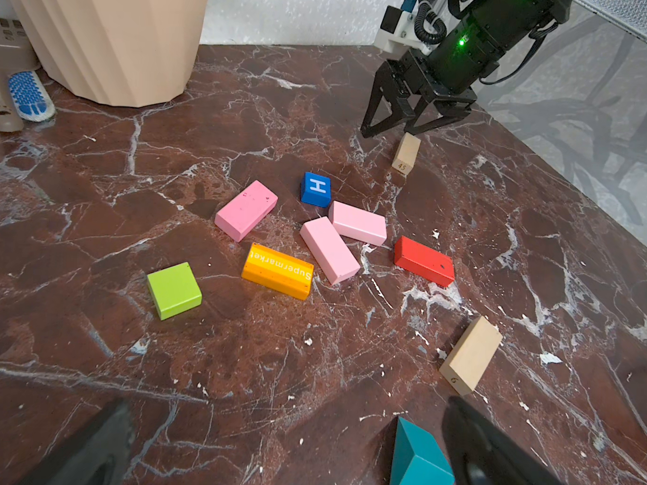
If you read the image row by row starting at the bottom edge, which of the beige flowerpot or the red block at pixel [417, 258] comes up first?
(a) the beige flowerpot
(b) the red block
(b) the red block
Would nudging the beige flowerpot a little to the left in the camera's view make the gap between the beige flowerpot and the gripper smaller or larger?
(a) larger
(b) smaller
(a) larger
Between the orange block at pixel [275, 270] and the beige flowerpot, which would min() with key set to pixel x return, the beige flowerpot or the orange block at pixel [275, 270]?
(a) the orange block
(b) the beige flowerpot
(b) the beige flowerpot
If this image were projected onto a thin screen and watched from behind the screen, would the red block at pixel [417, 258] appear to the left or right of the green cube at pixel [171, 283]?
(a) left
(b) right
(a) left
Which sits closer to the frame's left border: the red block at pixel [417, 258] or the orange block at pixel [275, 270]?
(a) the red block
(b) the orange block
(b) the orange block
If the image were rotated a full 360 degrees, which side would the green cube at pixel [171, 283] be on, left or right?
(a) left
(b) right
(a) left
